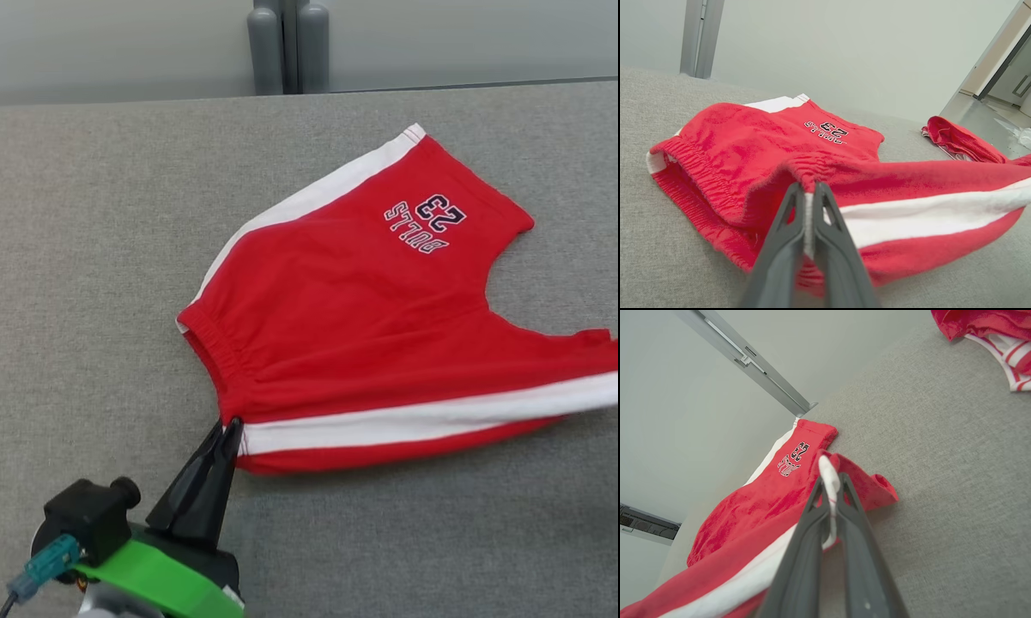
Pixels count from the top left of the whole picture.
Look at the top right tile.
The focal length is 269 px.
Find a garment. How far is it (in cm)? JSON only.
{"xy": [756, 152], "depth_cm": 24.2}
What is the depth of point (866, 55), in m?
0.815
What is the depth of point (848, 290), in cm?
6.3
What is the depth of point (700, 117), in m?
0.239
